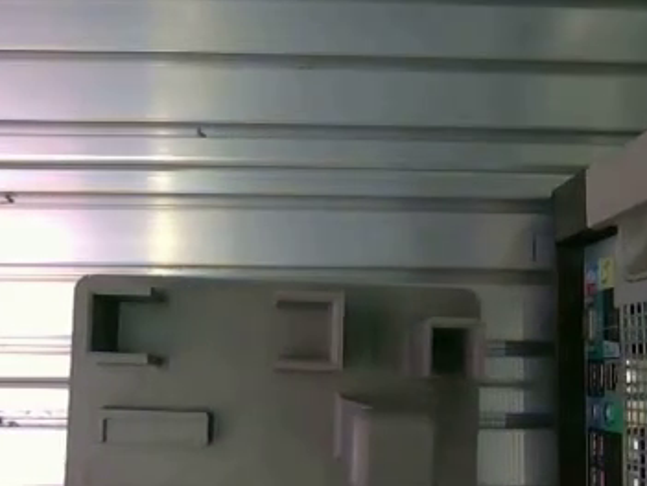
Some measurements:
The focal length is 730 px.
<question>How much distance separates the camera from the grey tray at (260, 418), in inches? Return JSON.</question>
<answer>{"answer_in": 14.9}</answer>
<question>Looking at this photo, what's the depth of pixel (78, 429), in inches? Return JSON.</question>
<answer>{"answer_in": 14.5}</answer>
<question>closest to cam between pixel (498, 324) and pixel (367, 466)? Return JSON.</question>
<answer>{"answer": "pixel (367, 466)"}</answer>
<question>distance camera pixel (410, 140)
Measure in inches. Return JSON.</question>
<answer>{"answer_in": 16.4}</answer>
